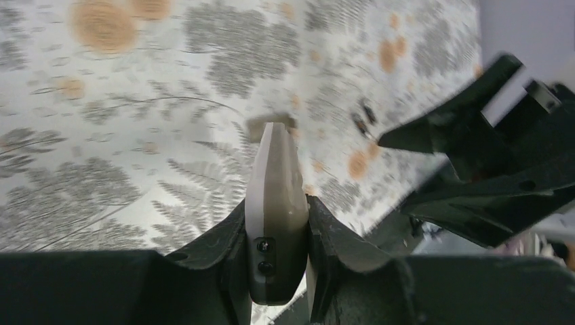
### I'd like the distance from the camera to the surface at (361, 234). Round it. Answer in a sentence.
In this image, the depth of the surface at (361, 234) is roughly 0.45 meters.

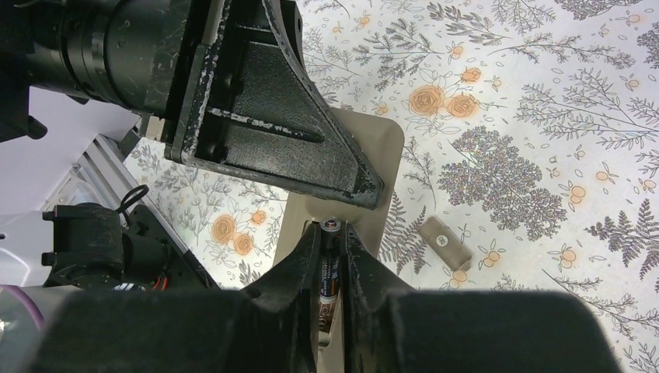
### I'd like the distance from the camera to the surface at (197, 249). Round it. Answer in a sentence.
In this image, the depth of the surface at (197, 249) is roughly 0.46 meters.

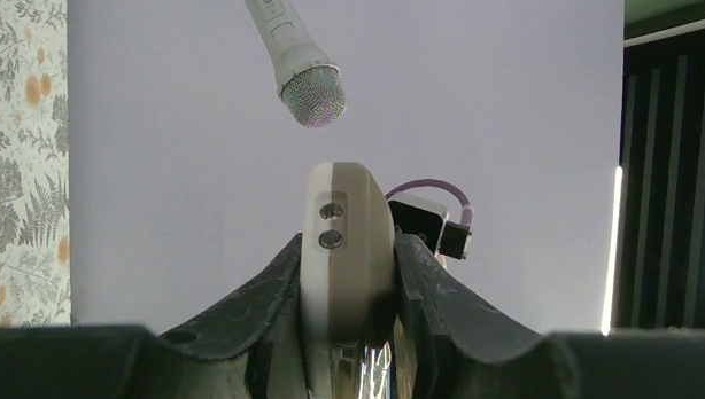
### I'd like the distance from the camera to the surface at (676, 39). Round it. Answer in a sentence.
In this image, the depth of the surface at (676, 39) is roughly 2.14 meters.

